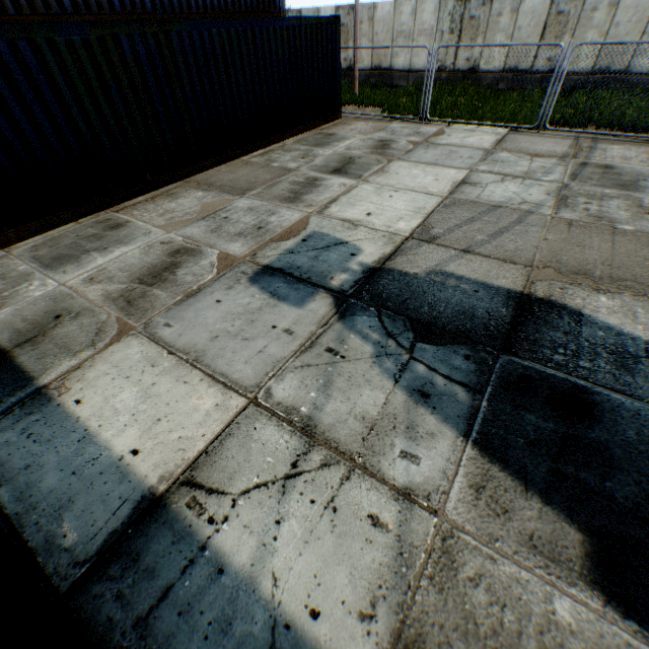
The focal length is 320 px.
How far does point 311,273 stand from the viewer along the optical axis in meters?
5.00

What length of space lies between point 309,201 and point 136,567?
6.56 metres

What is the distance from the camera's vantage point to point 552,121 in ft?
36.0

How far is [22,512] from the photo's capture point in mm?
2621

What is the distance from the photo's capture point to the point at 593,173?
7.57 meters

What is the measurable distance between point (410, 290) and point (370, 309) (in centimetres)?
71

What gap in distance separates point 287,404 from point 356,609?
1676mm

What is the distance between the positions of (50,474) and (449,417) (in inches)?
143

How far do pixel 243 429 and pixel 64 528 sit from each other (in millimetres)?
1497

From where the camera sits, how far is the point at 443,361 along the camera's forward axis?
360 centimetres

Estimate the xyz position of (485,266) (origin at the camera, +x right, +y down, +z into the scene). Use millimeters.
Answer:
(2449, -889, 4945)

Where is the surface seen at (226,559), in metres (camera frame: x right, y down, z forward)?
(-0.70, 1.69, 2.33)

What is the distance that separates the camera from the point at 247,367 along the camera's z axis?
3652 mm

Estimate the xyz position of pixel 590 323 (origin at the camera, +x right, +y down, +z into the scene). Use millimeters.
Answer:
(3230, -6, 3938)

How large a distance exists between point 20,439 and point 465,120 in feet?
47.4

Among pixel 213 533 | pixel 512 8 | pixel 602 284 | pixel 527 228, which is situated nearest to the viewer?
pixel 213 533

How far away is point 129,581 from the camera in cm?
226

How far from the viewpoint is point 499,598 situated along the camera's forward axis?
2113mm

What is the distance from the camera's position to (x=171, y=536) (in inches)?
96.5

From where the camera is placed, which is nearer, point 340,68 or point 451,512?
point 451,512

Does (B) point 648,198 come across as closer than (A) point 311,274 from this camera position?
No

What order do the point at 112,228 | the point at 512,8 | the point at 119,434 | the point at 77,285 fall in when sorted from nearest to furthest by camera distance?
the point at 119,434, the point at 77,285, the point at 112,228, the point at 512,8

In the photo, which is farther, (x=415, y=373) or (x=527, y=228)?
(x=527, y=228)
